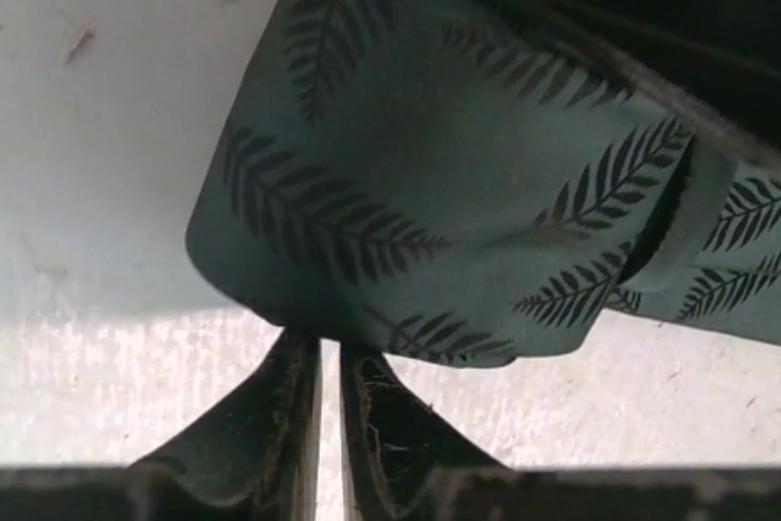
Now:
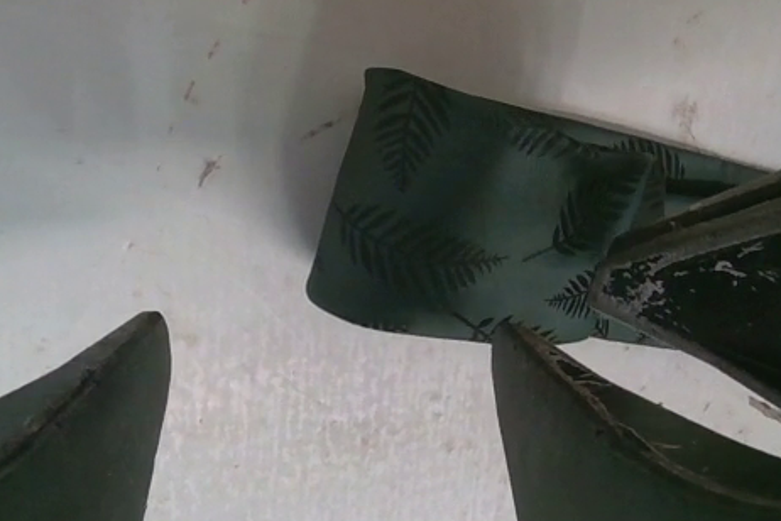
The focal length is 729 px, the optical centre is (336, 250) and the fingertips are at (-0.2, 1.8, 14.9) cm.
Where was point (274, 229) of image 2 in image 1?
[178, 133]
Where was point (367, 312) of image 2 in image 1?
[256, 287]
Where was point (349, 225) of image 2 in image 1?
[234, 159]
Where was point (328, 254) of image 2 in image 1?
[210, 197]
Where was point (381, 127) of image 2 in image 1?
[296, 13]
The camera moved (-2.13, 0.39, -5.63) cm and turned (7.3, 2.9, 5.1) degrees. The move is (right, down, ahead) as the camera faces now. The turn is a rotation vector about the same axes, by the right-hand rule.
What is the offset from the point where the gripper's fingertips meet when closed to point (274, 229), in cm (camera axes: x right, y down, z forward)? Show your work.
In image 1: (178, 133)
Lens distortion: small
Corrected for the turn = (178, 133) rotated by (-7.3, -2.9, -5.1) degrees = (135, 242)
Parallax in x = 135 - 274 = -139 px
Pixels from centre = 135 - 336 = -201 px
Depth = (focal length × move right - pixels from centre × move ahead) / parallax = (729 × (-2.13) - (-201) × (-5.63)) / (-139) = (-1552.77 - 1131.63) / (-139) = -2684.4 / (-139) = 19.3 cm
Right of the camera = (x - centre x) × depth / focal length = (274 - 336) × 19.3 / 729 = -1.6 cm
Down from the camera = (y - centre y) × depth / focal length = (229 - 250) × 19.3 / 729 = -0.6 cm
Offset = (right, down, depth) - fingertips = (-1.6, -0.6, 19.3) - (-0.2, 1.8, 14.9) = (-1.4, -2.4, 4.4) cm
Is that point where the fingertips would close? no
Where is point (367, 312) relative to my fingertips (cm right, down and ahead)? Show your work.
In image 1: (256, 287)
Lens distortion: small
Corrected for the turn = (256, 287) rotated by (-7.3, -2.9, -5.1) degrees = (225, 391)
Parallax in x = 225 - 367 = -142 px
Pixels from centre = 225 - 336 = -111 px
Depth = (focal length × move right - pixels from centre × move ahead) / parallax = (729 × (-2.13) - (-111) × (-5.63)) / (-142) = (-1552.77 - 624.93) / (-142) = -2177.7 / (-142) = 15.3 cm
Right of the camera = (x - centre x) × depth / focal length = (367 - 336) × 15.3 / 729 = 0.7 cm
Down from the camera = (y - centre y) × depth / focal length = (312 - 250) × 15.3 / 729 = 1.3 cm
Offset = (right, down, depth) - fingertips = (0.7, 1.3, 15.3) - (-0.2, 1.8, 14.9) = (0.9, -0.5, 0.4) cm
Is that point where the fingertips would close? maybe
